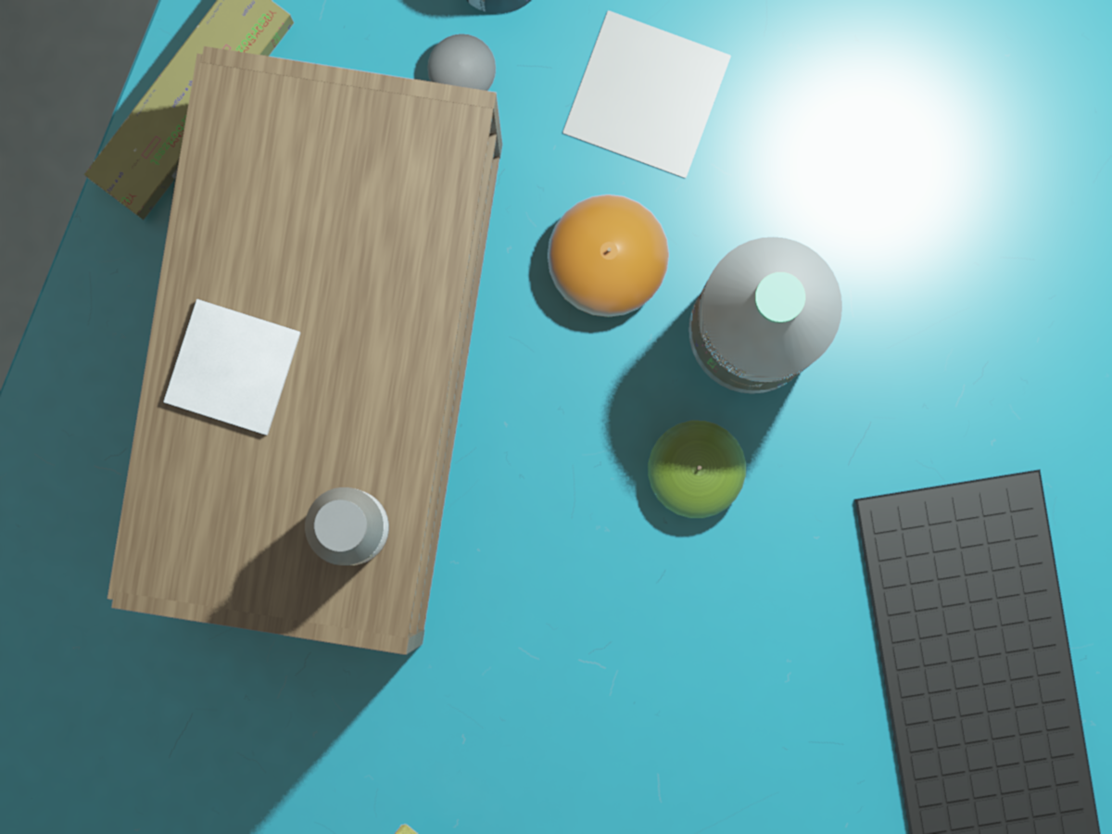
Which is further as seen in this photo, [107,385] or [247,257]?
[107,385]

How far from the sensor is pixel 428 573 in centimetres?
245.5

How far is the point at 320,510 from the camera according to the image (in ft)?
6.81

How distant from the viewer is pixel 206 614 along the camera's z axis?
218.8 cm

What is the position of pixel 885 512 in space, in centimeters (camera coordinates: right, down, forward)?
(22.7, 6.6, 245.0)

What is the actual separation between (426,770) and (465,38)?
0.51m

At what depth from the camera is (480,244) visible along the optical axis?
2.46m

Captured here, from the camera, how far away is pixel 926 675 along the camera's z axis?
96.27 inches

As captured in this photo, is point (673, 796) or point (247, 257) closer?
point (247, 257)

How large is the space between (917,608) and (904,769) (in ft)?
0.36

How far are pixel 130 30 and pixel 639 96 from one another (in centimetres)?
93.5

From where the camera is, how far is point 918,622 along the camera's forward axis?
2447 mm

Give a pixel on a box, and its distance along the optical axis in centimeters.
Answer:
[164,106], 243.8 centimeters

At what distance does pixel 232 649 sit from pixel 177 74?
1.306 feet

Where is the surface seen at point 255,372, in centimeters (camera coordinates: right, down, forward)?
(-18.5, -2.7, 218.7)

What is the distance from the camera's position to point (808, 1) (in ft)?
8.14

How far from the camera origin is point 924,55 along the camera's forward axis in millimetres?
2480
